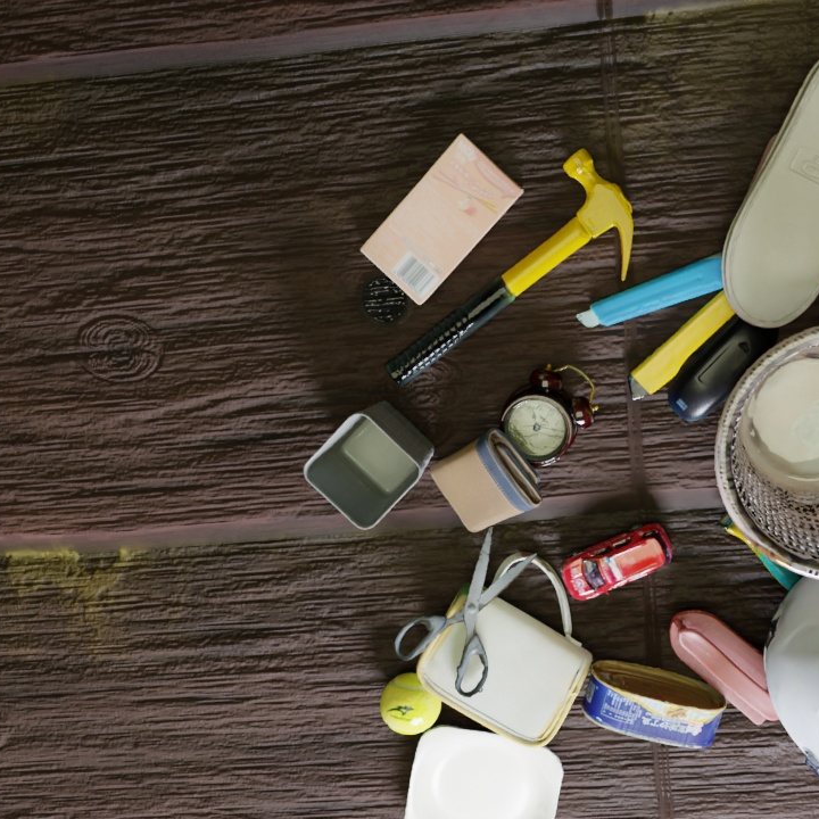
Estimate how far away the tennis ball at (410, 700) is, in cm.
112.6
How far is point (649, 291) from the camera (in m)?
1.044
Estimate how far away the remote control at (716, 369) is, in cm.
105.6
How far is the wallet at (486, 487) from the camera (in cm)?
106.5
